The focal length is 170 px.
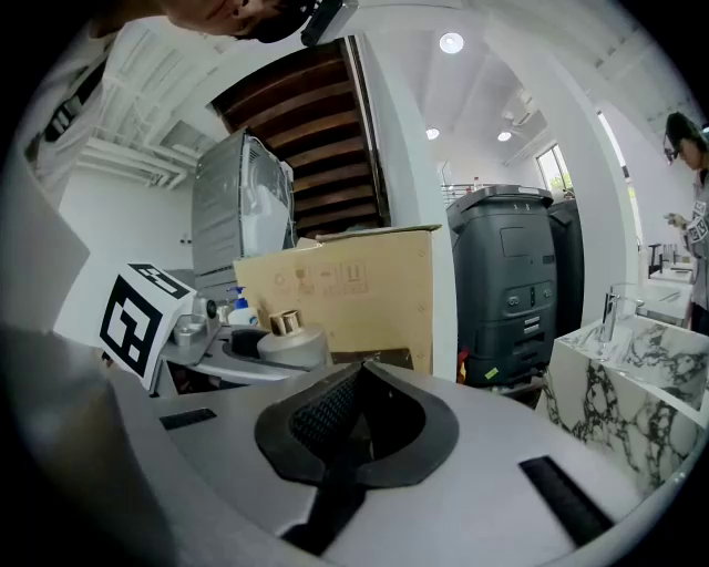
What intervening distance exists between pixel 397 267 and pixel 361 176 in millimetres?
1752

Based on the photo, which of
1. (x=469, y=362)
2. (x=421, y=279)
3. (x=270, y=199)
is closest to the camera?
(x=421, y=279)

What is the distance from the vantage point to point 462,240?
0.689m

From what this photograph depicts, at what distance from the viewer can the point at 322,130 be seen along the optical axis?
3.934 ft

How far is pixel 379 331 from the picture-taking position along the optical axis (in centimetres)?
37.4

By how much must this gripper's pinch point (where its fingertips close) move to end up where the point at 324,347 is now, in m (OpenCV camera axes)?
(-0.025, 0.005, 0.035)

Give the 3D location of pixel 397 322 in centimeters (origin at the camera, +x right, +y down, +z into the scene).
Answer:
(8.3, 9.2, 36.4)

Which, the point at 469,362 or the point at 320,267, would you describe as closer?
the point at 320,267

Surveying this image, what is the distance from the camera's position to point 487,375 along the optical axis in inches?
24.19

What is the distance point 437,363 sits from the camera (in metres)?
0.545

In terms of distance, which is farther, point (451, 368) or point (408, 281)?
point (451, 368)

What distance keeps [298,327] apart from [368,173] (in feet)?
6.276

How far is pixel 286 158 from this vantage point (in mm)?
1476

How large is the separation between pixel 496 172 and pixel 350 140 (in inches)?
256.79

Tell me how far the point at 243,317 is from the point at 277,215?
79.9 cm

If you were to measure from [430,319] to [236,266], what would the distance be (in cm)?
52.0

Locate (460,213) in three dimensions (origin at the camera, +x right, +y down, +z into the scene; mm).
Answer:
(456, -313, 665)

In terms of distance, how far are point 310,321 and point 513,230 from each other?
852 mm

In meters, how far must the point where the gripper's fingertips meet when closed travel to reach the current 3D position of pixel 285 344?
0.056

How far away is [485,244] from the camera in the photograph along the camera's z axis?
59.3cm

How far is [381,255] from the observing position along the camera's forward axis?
328 millimetres

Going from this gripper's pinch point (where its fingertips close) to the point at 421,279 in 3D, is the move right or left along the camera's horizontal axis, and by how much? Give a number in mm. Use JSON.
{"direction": "right", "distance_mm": 134}

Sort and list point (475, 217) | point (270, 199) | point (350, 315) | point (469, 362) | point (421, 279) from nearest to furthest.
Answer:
point (421, 279) → point (350, 315) → point (475, 217) → point (469, 362) → point (270, 199)

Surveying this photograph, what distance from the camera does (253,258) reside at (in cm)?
38.5

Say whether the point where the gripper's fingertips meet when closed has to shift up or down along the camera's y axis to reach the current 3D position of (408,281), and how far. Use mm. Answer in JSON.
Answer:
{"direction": "up", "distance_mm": 53}

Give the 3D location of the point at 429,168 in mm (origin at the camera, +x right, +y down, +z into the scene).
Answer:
(242, -397, 497)

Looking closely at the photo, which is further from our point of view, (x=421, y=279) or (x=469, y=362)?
(x=469, y=362)
